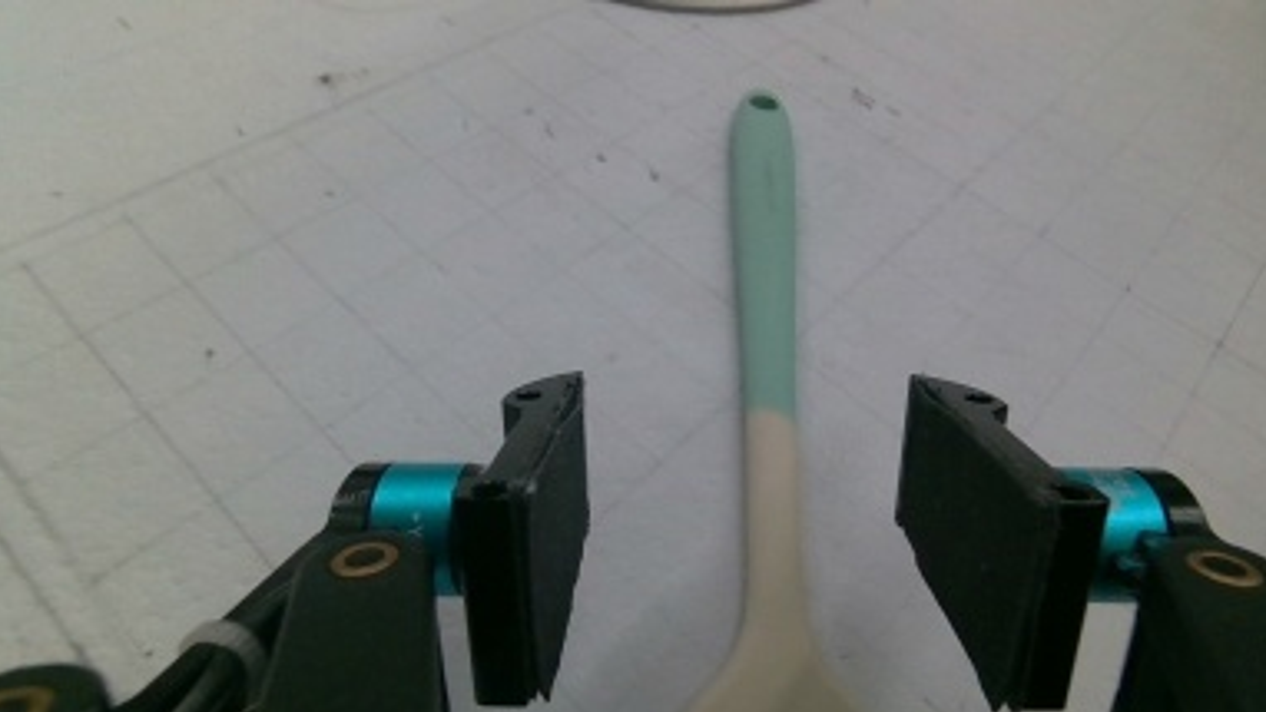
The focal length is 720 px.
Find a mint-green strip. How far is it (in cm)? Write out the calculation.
Position in the image: (760, 140)
Endpoints: (734, 254), (793, 254)
Apparent size = 793 - 734 = 59 px
Real size ~ 1.4 cm
Distance = focal length * real size / apparent size = 720 * 1.4 / 59 = 17.1 cm
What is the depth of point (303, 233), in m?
0.156
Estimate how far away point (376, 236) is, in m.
0.158
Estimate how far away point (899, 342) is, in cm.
15.8
